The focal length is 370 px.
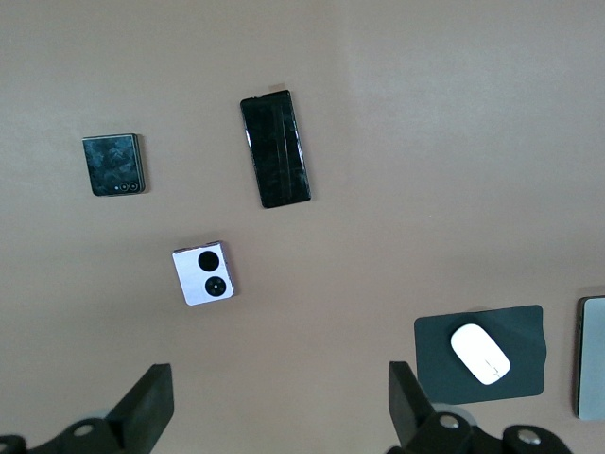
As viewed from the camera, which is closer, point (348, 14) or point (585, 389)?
point (348, 14)

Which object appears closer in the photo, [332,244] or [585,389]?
[332,244]

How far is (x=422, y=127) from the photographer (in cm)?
52.2

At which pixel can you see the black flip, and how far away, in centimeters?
(113, 164), 51.6 centimeters

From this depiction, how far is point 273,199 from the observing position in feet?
1.75

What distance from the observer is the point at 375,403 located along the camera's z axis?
603 mm

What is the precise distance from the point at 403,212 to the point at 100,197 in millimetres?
447

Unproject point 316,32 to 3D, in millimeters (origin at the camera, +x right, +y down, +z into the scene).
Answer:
(15, -271, 497)

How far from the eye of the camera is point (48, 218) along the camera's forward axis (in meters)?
0.54

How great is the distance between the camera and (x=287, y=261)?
0.56m

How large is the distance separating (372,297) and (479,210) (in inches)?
8.13

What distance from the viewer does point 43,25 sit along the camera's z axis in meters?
0.49

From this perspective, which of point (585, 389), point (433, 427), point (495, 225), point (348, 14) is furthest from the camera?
point (585, 389)

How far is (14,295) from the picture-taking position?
0.56 metres

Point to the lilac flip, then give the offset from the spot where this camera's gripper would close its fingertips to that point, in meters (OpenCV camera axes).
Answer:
(204, 275), offset (-0.140, 0.004, 0.381)

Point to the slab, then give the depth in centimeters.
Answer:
(275, 149), 51.7 centimeters

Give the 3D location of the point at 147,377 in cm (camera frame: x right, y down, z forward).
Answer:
(-5.8, 5.4, 13.5)

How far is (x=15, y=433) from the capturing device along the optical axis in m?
0.60

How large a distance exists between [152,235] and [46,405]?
342 millimetres

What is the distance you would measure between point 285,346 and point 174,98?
1.333 ft
